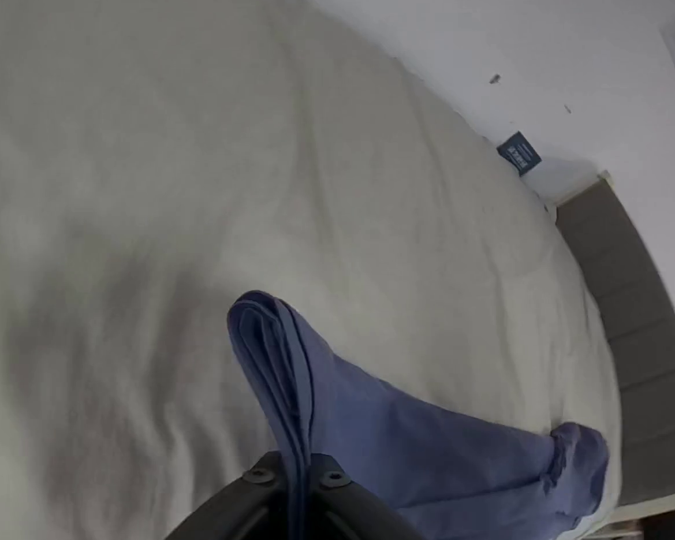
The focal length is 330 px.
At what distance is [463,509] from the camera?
239 mm

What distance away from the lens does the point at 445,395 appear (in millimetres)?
301

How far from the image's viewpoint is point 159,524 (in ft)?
0.403

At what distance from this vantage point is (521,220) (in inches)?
30.81

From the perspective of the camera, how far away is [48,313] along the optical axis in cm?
13.6

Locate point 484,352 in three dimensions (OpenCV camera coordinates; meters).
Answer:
(0.185, 0.098, 0.379)

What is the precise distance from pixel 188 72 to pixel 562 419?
0.753 m

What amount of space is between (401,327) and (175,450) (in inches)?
8.66

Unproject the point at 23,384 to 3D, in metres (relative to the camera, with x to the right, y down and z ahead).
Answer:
(-0.166, 0.055, 0.112)

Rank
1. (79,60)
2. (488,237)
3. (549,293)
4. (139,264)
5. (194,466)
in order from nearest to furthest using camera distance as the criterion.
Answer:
(194,466) → (139,264) → (79,60) → (488,237) → (549,293)

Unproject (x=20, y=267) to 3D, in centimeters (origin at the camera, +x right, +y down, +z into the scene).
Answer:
(-18.7, -0.8, 13.4)

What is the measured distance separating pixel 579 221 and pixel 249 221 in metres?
1.270

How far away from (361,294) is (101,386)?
0.216m

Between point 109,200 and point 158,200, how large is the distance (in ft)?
0.117

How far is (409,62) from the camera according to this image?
932 mm

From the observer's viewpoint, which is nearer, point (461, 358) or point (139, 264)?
point (139, 264)

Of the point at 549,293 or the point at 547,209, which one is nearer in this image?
the point at 549,293

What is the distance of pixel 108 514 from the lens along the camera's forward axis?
0.109m

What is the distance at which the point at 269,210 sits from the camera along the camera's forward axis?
269mm

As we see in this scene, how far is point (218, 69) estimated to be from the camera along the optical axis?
0.328 meters

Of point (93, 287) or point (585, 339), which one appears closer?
point (93, 287)

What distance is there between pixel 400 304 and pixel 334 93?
1.129 feet

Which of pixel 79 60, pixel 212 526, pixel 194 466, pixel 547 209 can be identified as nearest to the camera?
pixel 212 526
